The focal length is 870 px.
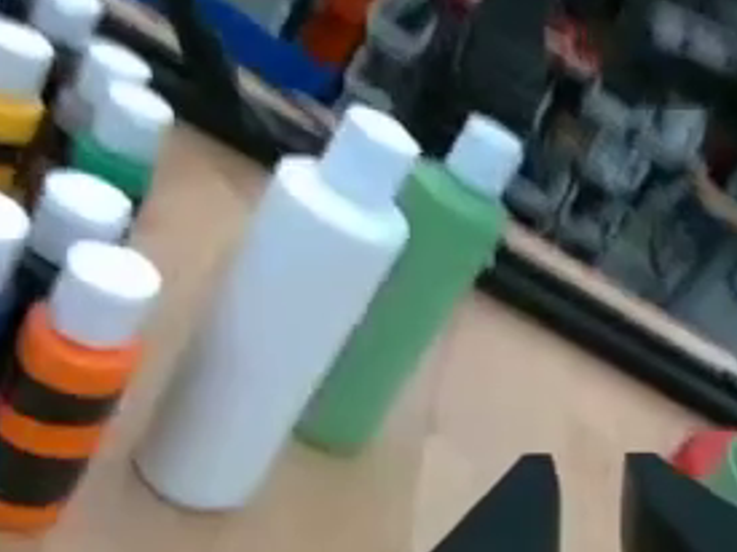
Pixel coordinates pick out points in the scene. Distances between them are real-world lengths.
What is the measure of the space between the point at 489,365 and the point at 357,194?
0.294 meters

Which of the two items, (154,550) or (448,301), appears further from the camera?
(448,301)

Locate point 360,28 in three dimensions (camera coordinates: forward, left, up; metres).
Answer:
(2.455, 0.011, 0.672)

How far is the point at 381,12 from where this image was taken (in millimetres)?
2236

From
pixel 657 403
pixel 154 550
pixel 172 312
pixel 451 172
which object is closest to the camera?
pixel 154 550

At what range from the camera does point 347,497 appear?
1.271ft

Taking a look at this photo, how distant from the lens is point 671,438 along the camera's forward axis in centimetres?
60.1

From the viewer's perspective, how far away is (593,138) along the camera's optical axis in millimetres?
2143

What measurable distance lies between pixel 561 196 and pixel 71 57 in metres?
1.901

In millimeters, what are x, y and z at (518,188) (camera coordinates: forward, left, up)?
(2283, -400, 228)

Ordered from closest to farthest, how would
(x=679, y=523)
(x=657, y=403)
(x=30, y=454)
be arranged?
1. (x=679, y=523)
2. (x=30, y=454)
3. (x=657, y=403)

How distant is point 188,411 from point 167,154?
0.966 ft

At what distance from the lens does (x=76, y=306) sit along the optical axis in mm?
262

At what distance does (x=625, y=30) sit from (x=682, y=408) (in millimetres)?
445

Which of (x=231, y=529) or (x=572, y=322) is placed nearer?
(x=231, y=529)

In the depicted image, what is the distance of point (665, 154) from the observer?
208.6 cm

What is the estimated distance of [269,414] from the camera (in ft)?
1.050

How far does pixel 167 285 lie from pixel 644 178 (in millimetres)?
1907

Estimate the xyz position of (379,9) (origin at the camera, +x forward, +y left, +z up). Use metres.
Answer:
(2.247, -0.037, 0.664)

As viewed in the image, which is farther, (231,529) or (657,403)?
(657,403)

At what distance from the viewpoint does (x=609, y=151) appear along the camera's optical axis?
2136 millimetres

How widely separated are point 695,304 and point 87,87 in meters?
2.438

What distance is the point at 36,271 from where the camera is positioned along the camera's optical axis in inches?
11.47
